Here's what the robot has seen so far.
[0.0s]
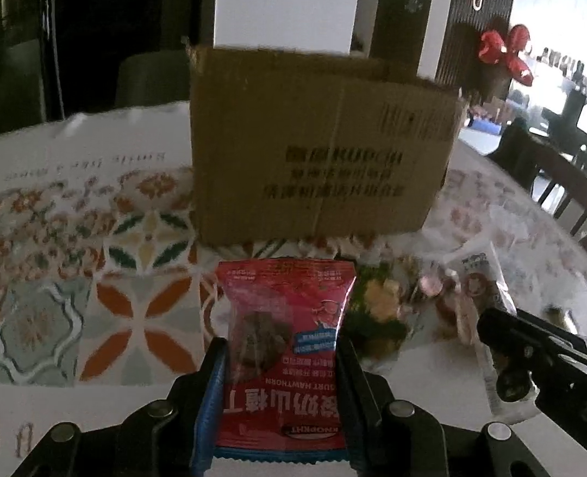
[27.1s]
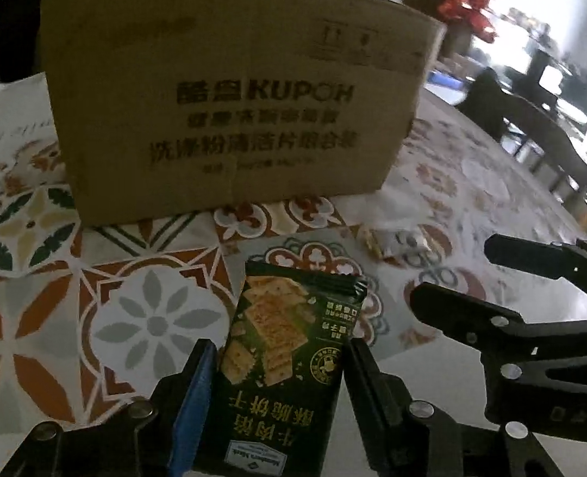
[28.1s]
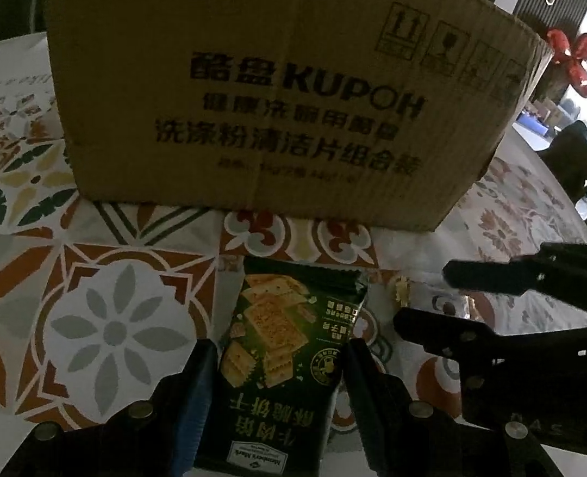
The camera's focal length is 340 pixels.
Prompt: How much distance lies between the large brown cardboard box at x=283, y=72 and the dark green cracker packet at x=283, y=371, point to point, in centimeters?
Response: 11.4

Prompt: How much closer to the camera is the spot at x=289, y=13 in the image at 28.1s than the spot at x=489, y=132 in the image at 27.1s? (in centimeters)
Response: 53.2

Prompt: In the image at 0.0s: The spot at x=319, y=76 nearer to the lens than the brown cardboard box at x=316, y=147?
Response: Yes

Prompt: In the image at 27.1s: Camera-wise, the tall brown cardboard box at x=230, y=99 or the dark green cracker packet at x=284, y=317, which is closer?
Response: dark green cracker packet

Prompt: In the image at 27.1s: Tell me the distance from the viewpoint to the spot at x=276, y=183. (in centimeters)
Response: 22.5

